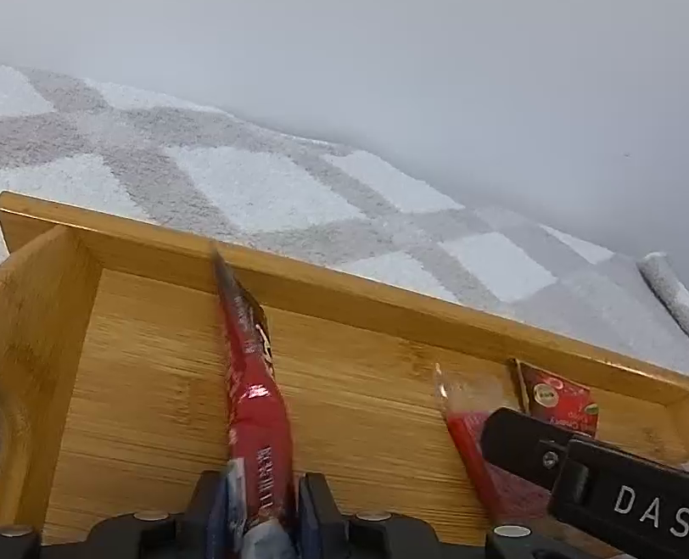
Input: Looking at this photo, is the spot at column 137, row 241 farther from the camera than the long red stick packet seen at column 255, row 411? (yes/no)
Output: yes
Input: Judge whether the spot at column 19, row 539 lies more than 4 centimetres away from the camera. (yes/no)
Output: yes
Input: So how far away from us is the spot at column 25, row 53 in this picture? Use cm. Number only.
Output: 37.2
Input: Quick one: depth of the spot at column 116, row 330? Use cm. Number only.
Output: 19.8
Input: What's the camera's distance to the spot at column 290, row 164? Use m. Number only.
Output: 0.384
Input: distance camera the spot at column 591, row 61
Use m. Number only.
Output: 0.438
